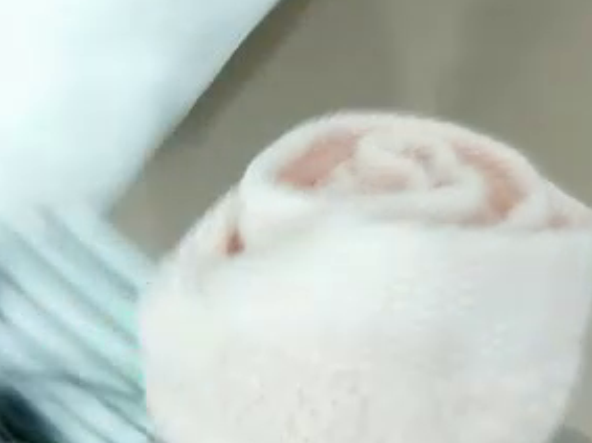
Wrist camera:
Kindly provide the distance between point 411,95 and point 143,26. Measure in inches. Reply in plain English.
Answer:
Point 411,95 and point 143,26 are 4.2 in apart.
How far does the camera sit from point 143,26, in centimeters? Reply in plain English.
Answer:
Point 143,26 has a depth from the camera of 18.4 cm.
